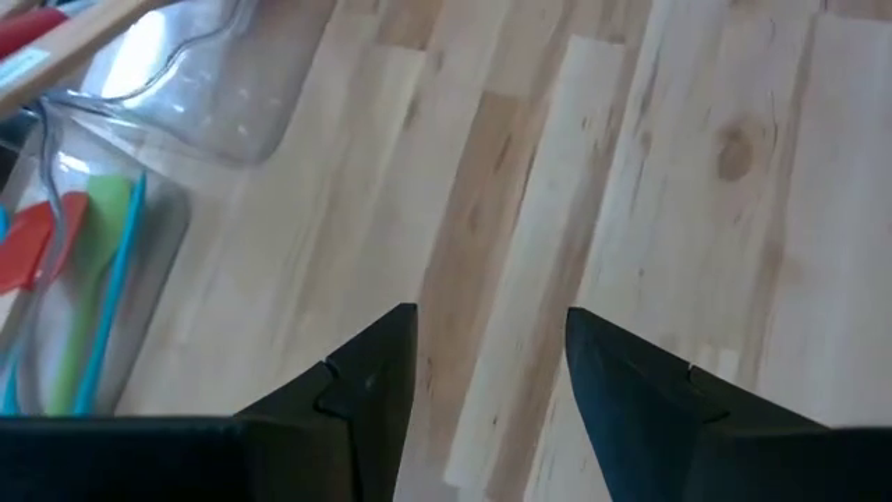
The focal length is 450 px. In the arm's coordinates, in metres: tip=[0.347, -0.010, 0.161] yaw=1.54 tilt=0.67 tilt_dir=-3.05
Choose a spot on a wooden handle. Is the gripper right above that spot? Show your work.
Wooden handle: pixel (50, 57)
Where the gripper would land: (496, 373)
Error right in the picture ≈ -0.195 m
Error up in the picture ≈ 0.133 m
Picture right, in the arm's axes = (cos(yaw), sin(yaw)) = (cos(1.54), sin(1.54)) = (0.031, 1.000)
Picture up, in the arm's axes = (-sin(yaw), cos(yaw)) = (-1.000, 0.031)
Move = error right * picture right + error up * picture up = -0.195 * (0.031, 1.000) + 0.133 * (-1.000, 0.031) = (-0.139, -0.191) m
Goal = tip + move = (0.347, -0.010) + (-0.139, -0.191) = (0.208, -0.201) m
Length of the move = sqrt((-0.139)^2 + (-0.191)^2) = 0.236 m
Lined up (within 0.02 m)? 0.236 >= 0.02, so no
